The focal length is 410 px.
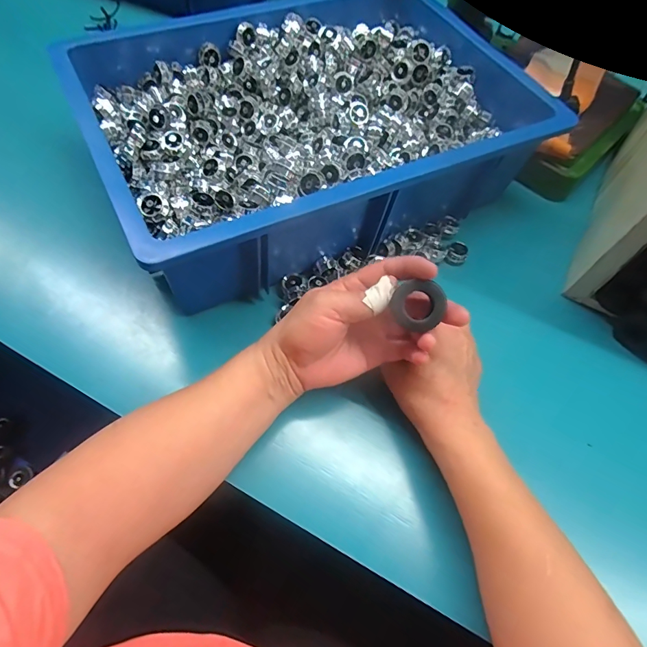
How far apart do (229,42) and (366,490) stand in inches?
19.93

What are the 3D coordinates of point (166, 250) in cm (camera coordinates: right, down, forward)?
(-11.6, -5.3, 29.6)

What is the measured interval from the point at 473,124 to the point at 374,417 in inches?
14.48

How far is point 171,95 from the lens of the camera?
450 mm

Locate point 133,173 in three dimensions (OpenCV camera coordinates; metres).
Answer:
(-0.193, -0.151, 0.407)

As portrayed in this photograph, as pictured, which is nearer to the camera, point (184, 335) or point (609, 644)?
point (609, 644)

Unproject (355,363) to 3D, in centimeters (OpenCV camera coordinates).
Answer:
(2.5, 3.3, 32.6)

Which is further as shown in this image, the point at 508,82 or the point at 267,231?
the point at 508,82

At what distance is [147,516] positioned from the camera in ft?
0.871

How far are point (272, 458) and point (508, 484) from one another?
170 millimetres

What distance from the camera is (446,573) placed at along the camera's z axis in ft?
0.945

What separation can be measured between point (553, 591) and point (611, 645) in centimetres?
3.1

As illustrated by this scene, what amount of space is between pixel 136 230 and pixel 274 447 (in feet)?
0.650

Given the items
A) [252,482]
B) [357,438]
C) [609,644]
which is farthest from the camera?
[357,438]

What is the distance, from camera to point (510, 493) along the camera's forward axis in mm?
272

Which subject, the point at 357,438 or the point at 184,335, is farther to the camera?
the point at 184,335

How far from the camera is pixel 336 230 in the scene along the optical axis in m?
0.432

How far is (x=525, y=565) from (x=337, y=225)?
32.6cm

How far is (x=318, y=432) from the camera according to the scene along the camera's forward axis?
1.112 feet

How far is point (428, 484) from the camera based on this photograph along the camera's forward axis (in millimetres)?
321

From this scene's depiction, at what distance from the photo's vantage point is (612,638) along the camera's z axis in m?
0.217

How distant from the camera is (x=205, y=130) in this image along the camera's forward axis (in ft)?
1.474

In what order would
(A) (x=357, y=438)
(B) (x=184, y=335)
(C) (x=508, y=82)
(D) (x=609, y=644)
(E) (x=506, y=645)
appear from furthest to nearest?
(C) (x=508, y=82), (B) (x=184, y=335), (A) (x=357, y=438), (E) (x=506, y=645), (D) (x=609, y=644)
